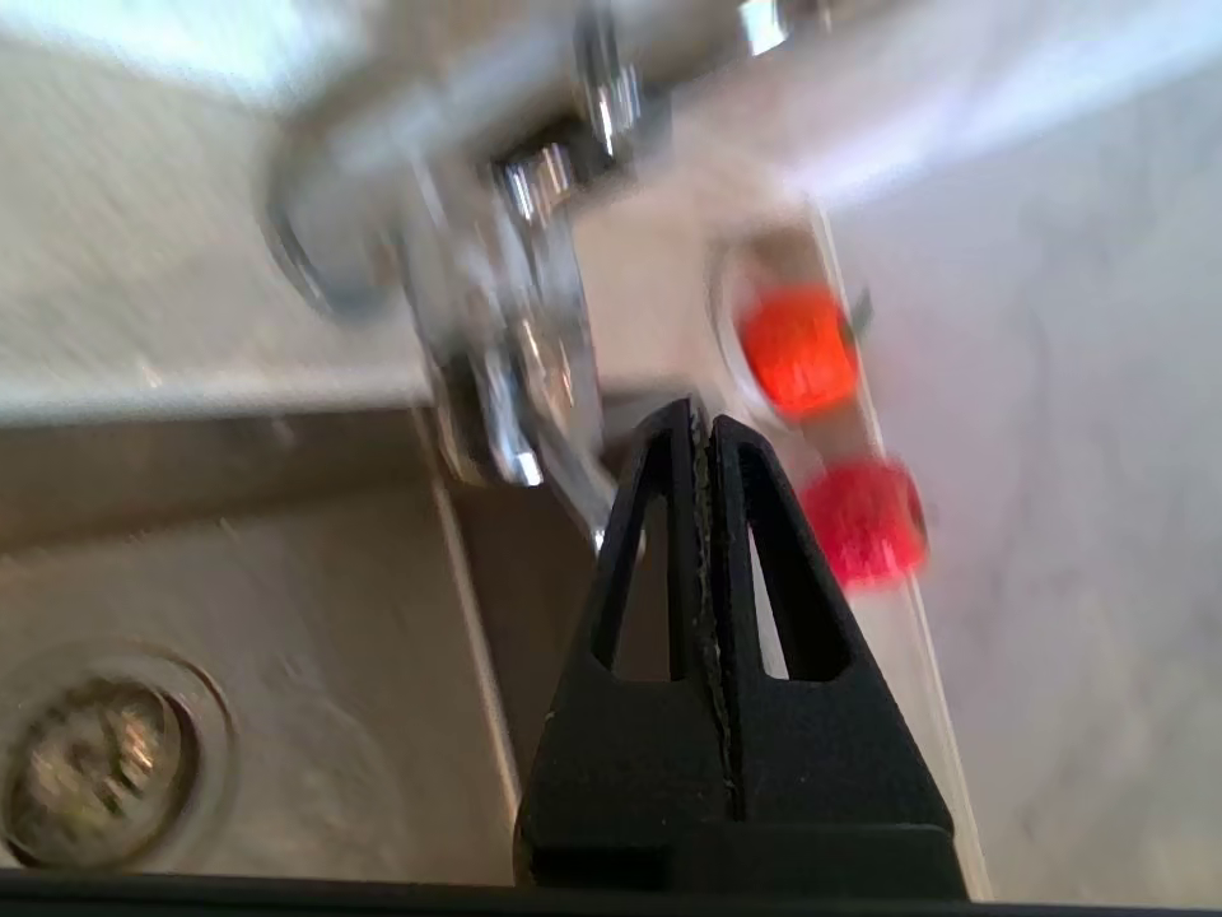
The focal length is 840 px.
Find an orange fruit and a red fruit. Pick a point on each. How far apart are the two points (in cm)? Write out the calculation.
Orange fruit: at (801, 352), depth: about 47.8 cm
Red fruit: at (863, 521), depth: about 47.0 cm
Difference across the image: about 10.1 cm
Depth difference = 47.8 - 47.0 = 0.8 cm
Distance = sqrt(difference across the image^2 + depth difference^2) = sqrt(10.1^2 + 0.8^2) = 10.1 cm
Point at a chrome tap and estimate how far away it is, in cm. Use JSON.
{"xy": [509, 333], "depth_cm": 22.1}
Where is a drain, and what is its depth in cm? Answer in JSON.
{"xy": [94, 769], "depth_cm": 37.1}
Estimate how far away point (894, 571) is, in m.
0.484
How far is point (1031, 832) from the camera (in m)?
0.521
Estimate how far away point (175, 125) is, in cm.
22.5
